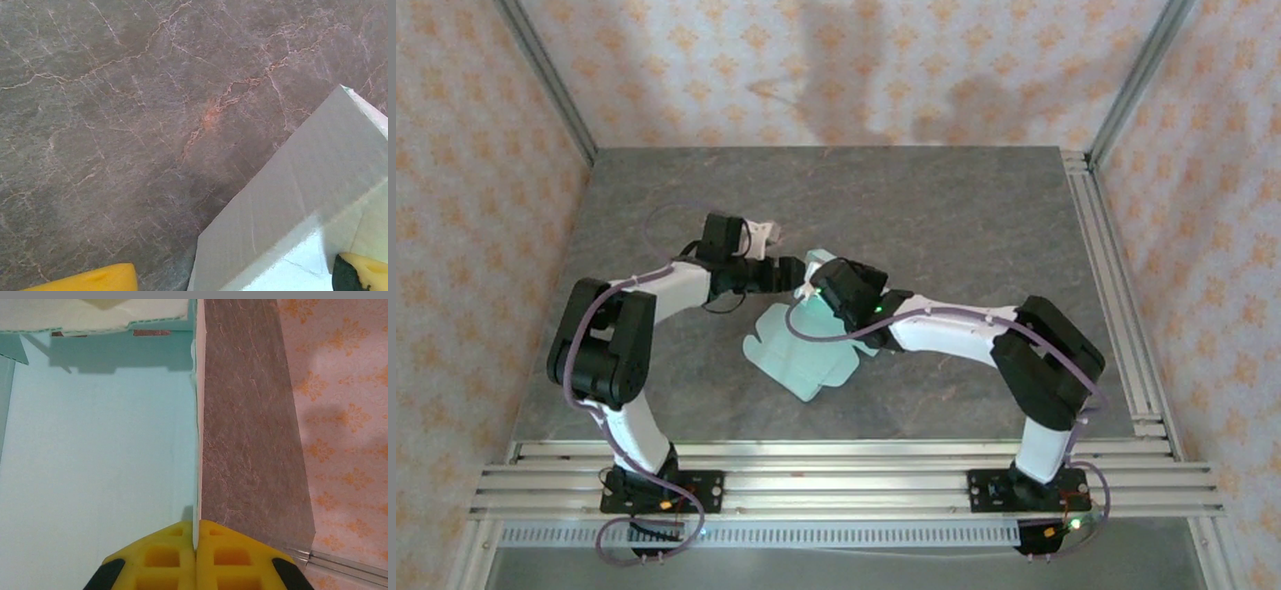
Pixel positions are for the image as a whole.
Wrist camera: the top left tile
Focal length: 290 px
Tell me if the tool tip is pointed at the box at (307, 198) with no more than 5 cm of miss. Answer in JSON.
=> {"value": true}
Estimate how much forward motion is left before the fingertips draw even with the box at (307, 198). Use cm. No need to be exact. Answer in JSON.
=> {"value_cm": 1}
